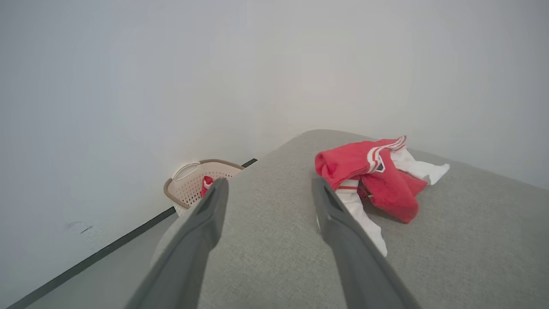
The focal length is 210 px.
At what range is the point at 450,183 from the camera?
0.327 metres

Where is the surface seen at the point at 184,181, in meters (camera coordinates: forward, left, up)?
(0.842, 0.354, -0.132)

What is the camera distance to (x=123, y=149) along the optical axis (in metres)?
0.628

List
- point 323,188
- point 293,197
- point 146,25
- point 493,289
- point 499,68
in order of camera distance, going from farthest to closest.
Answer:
point 146,25 → point 499,68 → point 293,197 → point 493,289 → point 323,188

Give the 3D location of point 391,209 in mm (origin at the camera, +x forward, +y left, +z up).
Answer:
(253, -145, -74)

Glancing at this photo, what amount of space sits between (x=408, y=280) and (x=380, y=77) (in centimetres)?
51.1

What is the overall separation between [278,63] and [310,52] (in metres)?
0.133

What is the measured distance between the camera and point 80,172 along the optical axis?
56.1 cm

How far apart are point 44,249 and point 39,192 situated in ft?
0.623

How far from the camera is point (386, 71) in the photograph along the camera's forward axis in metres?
0.553

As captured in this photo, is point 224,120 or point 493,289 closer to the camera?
point 493,289

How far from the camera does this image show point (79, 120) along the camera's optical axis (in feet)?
1.704

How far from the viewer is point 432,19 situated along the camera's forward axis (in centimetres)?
45.9

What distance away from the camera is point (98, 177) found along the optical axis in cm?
60.1

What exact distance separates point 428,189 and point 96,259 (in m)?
0.966

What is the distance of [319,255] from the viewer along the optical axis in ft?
0.772

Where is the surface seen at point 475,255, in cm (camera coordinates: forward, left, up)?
(21.8, -22.3, -11.8)

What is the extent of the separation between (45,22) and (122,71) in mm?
172

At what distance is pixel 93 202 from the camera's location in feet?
2.019

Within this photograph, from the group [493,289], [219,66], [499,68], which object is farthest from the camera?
[219,66]

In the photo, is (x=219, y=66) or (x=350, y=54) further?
(x=219, y=66)

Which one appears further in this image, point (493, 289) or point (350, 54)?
point (350, 54)

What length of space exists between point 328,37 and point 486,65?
379 mm
